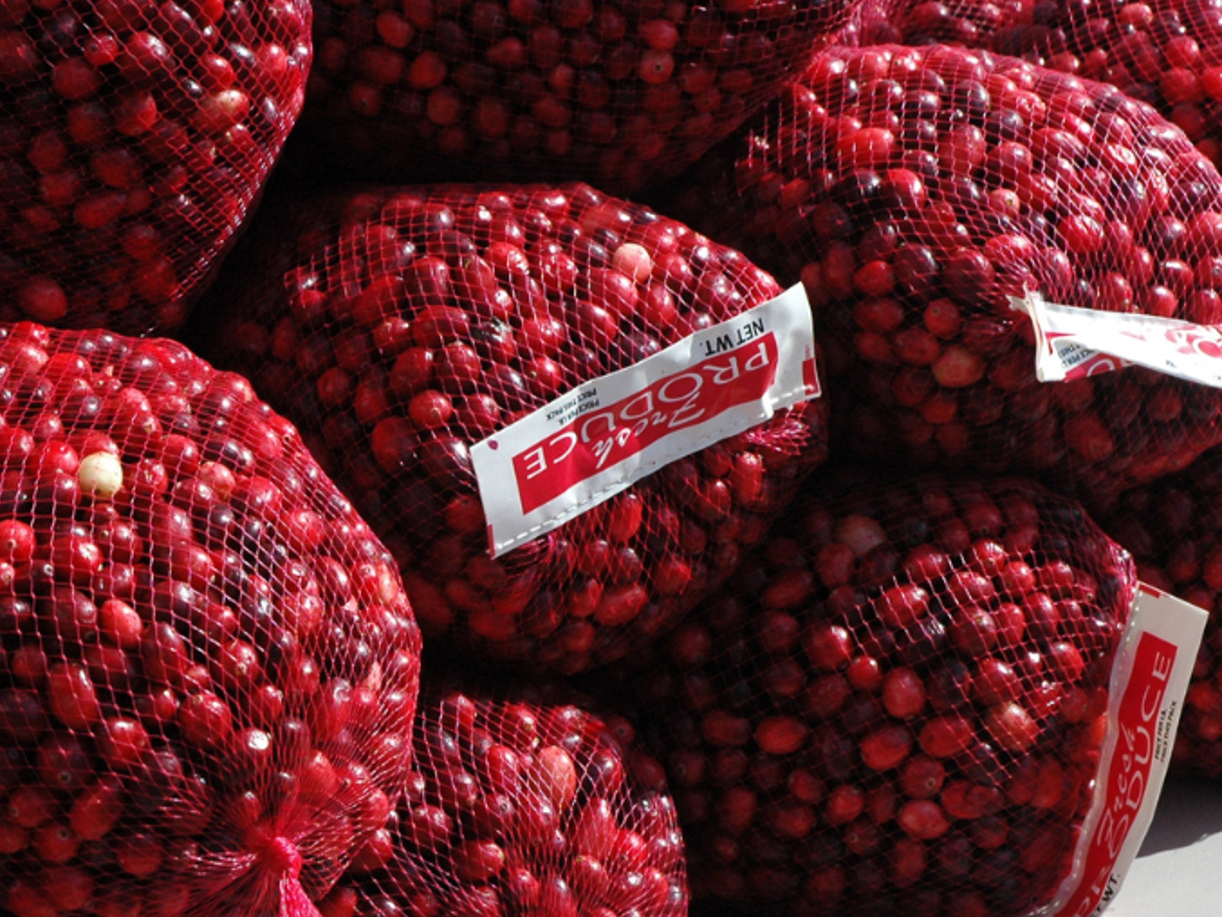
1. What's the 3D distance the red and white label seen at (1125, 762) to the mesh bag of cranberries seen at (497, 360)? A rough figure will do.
~25 cm
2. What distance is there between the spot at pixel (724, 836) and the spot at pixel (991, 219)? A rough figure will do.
~21 cm
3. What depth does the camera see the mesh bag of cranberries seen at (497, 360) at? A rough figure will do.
~73 cm
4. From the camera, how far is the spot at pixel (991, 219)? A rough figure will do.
~77 cm
